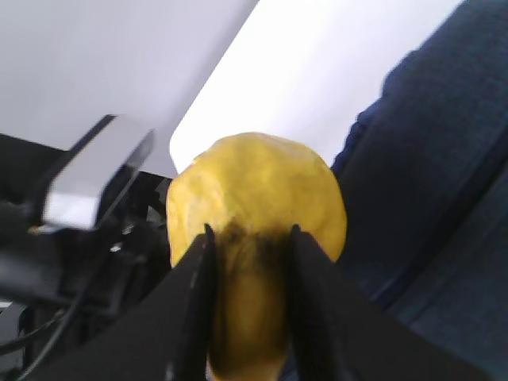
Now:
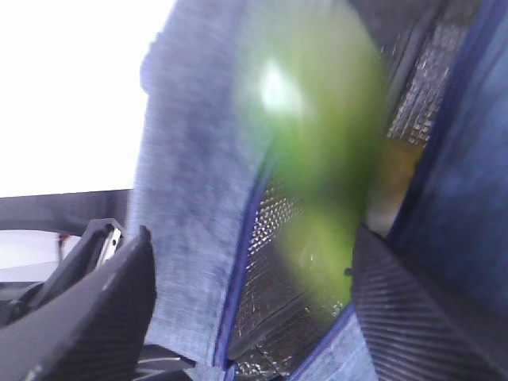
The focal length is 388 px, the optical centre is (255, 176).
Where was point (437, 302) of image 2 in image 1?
on the gripper
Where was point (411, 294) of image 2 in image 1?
on the gripper
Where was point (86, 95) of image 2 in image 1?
[122, 71]
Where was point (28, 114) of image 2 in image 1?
[61, 71]
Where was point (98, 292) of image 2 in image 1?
on the gripper
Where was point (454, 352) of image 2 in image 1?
on the gripper
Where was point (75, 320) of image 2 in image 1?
on the gripper
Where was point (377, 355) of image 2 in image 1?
on the gripper
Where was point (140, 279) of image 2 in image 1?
on the gripper
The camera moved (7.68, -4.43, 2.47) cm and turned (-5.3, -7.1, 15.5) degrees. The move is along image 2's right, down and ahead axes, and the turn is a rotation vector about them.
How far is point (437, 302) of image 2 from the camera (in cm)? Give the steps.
In image 1: it moves with the camera, so can't triangulate
Depth ≈ 7.9 cm
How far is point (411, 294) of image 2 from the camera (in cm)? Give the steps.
In image 1: it moves with the camera, so can't triangulate
Depth ≈ 8.4 cm
